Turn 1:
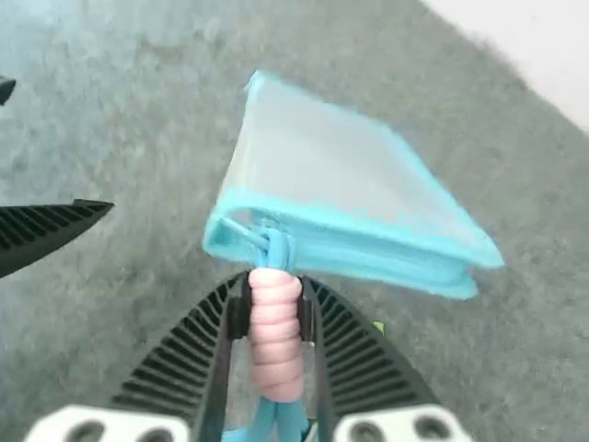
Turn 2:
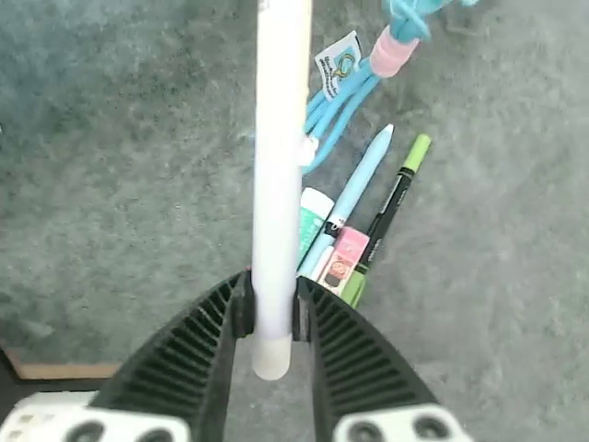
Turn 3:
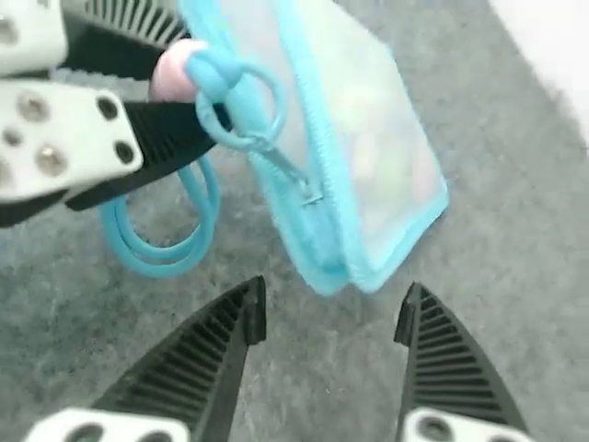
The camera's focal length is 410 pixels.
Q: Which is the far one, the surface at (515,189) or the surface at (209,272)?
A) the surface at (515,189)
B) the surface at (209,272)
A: A
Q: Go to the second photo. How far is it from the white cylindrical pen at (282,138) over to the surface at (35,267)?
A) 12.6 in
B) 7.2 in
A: B
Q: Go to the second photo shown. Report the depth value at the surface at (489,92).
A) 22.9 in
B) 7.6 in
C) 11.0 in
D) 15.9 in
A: C
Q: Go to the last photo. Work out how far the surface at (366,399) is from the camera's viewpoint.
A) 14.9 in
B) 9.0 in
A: B
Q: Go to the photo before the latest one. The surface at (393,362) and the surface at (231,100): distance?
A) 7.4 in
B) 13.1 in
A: A
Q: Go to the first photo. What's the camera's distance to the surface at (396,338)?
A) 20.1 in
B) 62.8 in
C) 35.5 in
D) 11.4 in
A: D
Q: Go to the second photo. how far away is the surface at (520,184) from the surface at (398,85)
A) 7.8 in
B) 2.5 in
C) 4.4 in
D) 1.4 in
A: C
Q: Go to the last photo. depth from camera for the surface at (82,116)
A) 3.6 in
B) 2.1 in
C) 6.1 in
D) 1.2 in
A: A
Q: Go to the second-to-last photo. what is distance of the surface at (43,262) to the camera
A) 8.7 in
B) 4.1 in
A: A
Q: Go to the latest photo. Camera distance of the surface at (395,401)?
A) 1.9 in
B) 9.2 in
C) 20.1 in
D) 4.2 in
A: B
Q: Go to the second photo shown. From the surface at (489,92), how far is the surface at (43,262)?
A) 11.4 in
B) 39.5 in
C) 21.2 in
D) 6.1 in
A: A
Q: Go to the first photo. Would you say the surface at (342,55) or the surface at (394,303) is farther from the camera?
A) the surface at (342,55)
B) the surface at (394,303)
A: A
